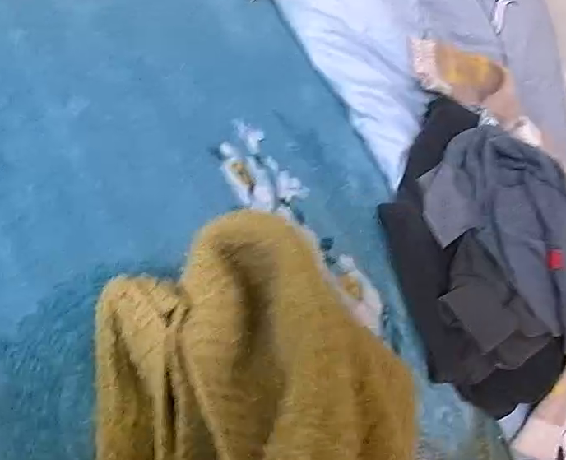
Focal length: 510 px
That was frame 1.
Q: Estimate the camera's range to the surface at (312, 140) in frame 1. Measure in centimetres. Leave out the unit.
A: 51
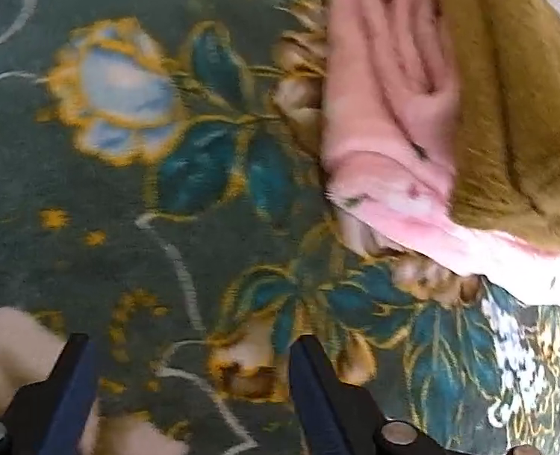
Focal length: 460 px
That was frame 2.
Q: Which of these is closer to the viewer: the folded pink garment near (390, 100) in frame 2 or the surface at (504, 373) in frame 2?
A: folded pink garment near (390, 100) in frame 2
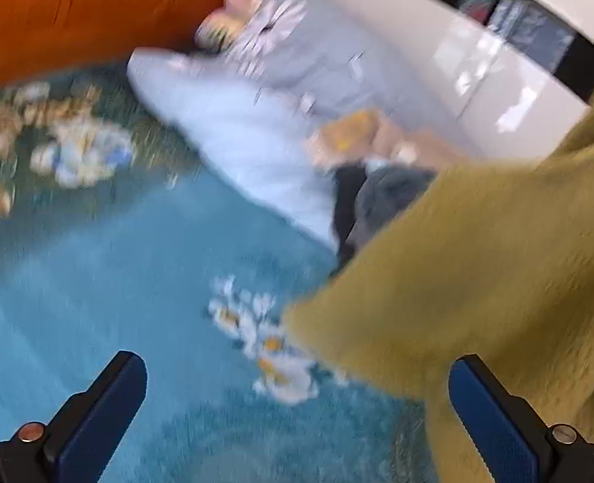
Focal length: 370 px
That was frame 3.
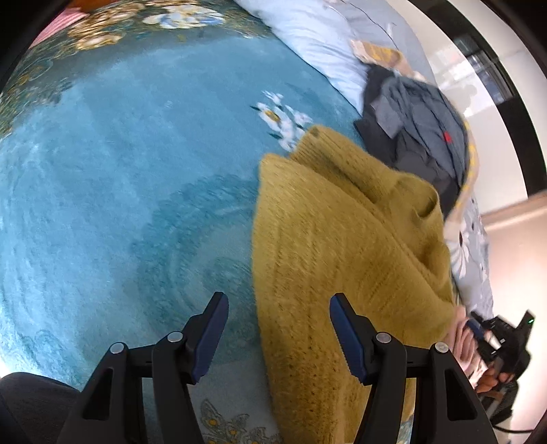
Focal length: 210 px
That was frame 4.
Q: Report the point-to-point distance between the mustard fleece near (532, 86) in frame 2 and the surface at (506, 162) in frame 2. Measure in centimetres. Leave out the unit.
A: 4
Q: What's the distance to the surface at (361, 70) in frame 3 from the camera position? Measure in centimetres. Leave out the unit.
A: 87
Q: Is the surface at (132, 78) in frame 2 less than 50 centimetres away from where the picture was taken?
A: Yes
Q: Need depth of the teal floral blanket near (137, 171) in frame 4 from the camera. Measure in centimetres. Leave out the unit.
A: 16
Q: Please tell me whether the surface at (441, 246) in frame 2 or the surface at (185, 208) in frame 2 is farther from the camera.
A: surface at (441, 246) in frame 2
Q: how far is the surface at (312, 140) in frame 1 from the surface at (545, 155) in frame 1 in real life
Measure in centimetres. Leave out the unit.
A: 27
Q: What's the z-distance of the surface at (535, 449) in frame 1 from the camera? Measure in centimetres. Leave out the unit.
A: 54
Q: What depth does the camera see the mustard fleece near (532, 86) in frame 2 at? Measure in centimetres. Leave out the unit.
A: 19
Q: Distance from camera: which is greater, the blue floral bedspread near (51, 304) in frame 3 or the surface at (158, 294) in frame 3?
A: surface at (158, 294) in frame 3
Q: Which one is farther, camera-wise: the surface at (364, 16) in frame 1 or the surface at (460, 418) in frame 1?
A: surface at (364, 16) in frame 1
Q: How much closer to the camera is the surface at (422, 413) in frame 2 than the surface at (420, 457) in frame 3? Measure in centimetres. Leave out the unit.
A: 10
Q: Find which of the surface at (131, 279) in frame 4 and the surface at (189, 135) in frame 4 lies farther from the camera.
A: surface at (189, 135) in frame 4
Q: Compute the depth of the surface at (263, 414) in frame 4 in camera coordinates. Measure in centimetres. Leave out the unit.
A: 17
